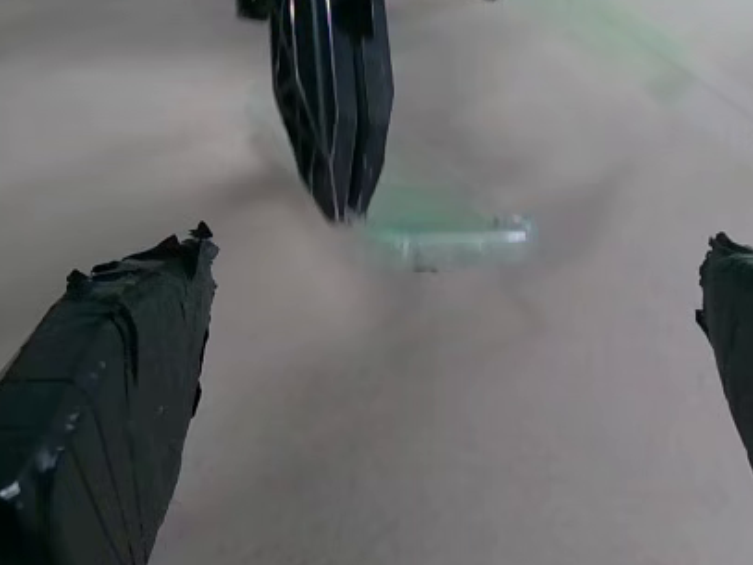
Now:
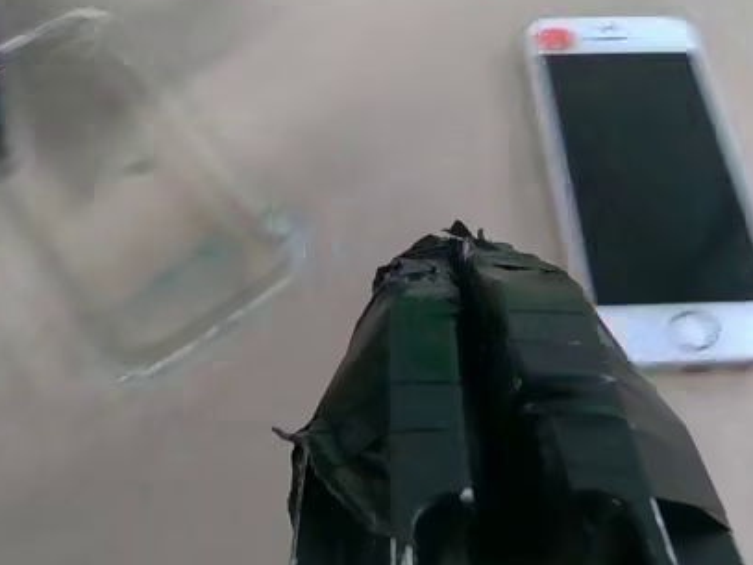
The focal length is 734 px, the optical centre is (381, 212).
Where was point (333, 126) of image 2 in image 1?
[571, 236]
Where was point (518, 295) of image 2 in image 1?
on the gripper
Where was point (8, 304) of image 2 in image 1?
[344, 343]
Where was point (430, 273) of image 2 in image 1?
on the gripper
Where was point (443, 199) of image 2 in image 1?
[666, 300]
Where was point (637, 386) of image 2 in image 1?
on the gripper
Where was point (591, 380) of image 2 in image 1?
on the gripper
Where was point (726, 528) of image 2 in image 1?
on the gripper
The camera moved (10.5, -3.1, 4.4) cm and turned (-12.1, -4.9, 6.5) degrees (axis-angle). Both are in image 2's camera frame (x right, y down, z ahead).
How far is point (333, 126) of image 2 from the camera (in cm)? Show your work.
Same point in image 1: (571, 236)
Lens distortion: small
Corrected for the turn = (571, 236) rotated by (12.1, 4.9, -6.5) degrees = (637, 52)
Disparity in x = 637 - 333 = 304 px
Pixels from centre = 637 - 381 = 256 px
Depth = (focal length · move right - pixels from centre · move ahead) / disparity = (734 · 10.5 - 256 · 4.4) / 304 = (7707 - 1126.4) / 304 = 6580.6 / 304 = 21.6 cm
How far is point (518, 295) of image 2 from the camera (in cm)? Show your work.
Same point in image 1: it moves with the camera, so can't triangulate
Estimated depth ≈ 7.6 cm
